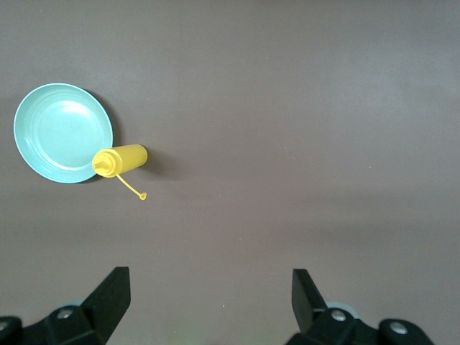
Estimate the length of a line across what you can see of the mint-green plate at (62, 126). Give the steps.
Physical size ≈ 20.0 cm
Edge pixels: (37, 173), (85, 91)
Apparent size = √((85 - 37)² + (173 - 91)²) = 95 px
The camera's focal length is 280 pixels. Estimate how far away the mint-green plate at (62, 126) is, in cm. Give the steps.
Distance from the camera = focal length · physical size / apparent size = 280 · 20.0 / 95 = 58.9 cm
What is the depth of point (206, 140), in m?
0.576
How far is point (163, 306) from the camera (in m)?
0.643
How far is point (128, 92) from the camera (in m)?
0.562
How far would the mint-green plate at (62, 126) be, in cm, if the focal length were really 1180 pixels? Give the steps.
Distance from the camera = focal length · physical size / apparent size = 1180 · 20.0 / 95 = 248.4 cm
